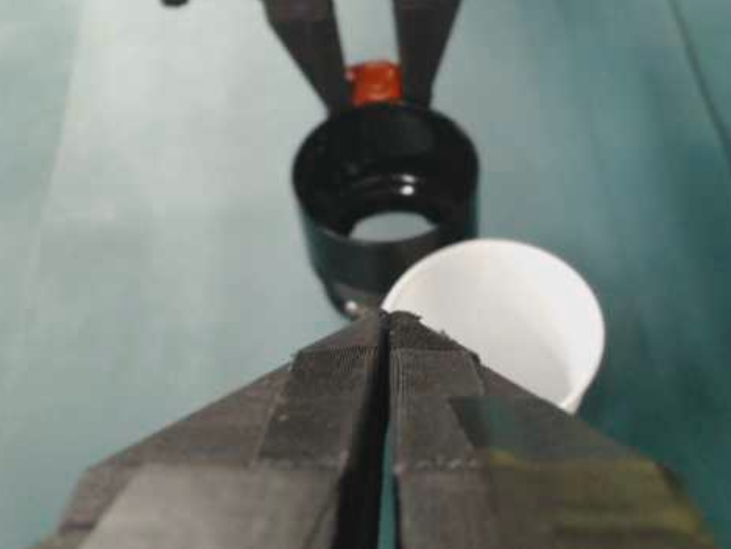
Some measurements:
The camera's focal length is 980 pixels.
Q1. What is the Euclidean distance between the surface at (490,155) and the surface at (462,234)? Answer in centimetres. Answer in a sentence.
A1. I'd say 12.6 centimeters.

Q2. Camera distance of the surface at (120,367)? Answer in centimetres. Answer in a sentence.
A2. It's 43.0 centimeters away.

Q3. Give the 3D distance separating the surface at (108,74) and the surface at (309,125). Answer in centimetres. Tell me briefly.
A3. 13.4 centimeters or so.

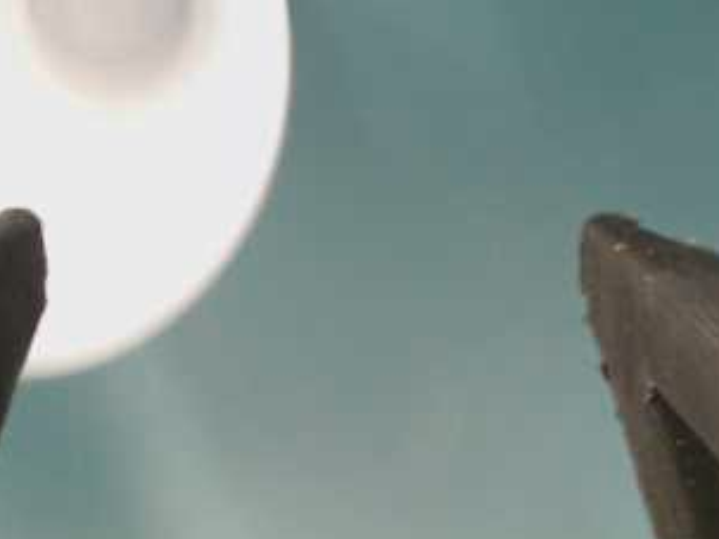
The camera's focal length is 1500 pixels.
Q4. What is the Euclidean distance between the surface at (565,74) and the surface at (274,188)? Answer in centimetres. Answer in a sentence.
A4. I'd say 5.4 centimeters.

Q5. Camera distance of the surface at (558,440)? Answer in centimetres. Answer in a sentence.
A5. It's 26.7 centimeters away.

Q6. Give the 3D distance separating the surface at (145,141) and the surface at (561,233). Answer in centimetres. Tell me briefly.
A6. 7.3 centimeters or so.

